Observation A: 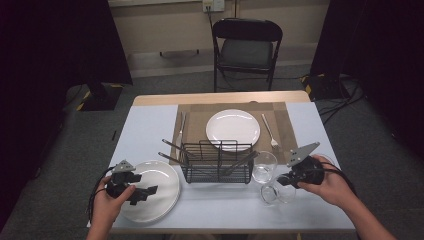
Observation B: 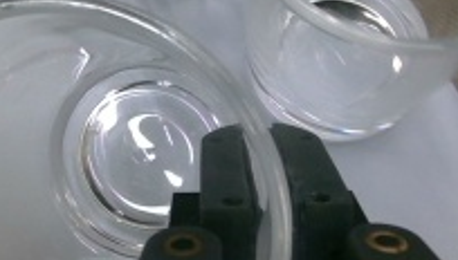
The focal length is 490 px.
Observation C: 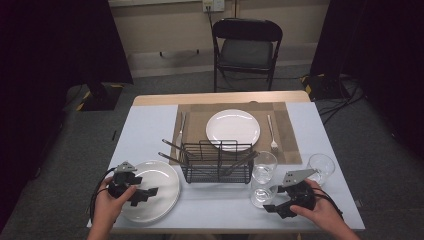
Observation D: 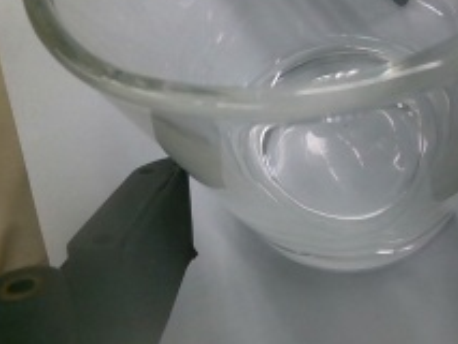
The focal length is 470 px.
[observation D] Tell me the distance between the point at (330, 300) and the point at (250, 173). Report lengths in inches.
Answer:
1.5
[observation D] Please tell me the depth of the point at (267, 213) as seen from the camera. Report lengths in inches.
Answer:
4.3
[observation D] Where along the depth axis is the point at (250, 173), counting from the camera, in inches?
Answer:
4.4
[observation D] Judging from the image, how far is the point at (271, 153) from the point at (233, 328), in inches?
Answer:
1.8
